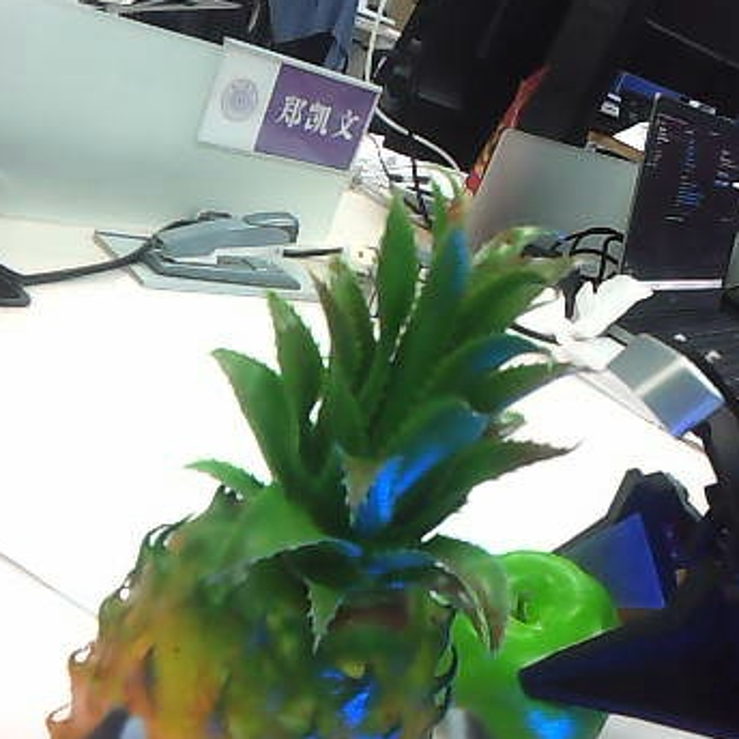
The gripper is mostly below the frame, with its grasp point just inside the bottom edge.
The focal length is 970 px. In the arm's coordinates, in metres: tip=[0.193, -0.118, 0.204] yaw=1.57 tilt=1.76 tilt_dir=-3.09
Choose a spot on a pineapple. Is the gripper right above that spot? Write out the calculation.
Pineapple: pixel (286, 675)
Going straight down, the gripper lands: below the image
Offset right in the image ≈ 0.010 m
Offset up in the image ≈ 0.117 m
Image right, in the arm's axes = (cos(yaw), sin(yaw)) = (cos(1.57), sin(1.57)) = (0.001, 1.000)
Image up, in the arm's axes = (-sin(yaw), cos(yaw)) = (-1.000, 0.001)
Move = offset right · image right + offset up · image up = 0.010 · (0.001, 1.000) + 0.117 · (-1.000, 0.001) = (-0.117, 0.010) m
Goal = tip + move = (0.193, -0.118) + (-0.117, 0.010) = (0.076, -0.108) m
Length of the move = √((-0.117)² + 0.010²) = 0.117 m
Lined up (within 0.02 m)? 0.117 ≥ 0.02, so no
